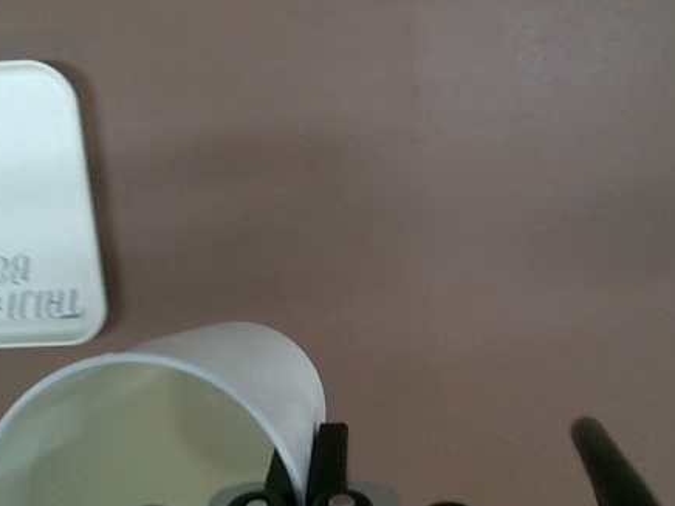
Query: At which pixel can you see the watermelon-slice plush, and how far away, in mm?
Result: I don't see any watermelon-slice plush in this image.
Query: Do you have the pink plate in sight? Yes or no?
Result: No
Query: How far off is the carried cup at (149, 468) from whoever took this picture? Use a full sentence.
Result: From the lens, the carried cup at (149, 468) is about 189 mm away.
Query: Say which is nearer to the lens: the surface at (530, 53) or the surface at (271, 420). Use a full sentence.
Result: Between the surface at (530, 53) and the surface at (271, 420), the lens is nearest to the surface at (271, 420).
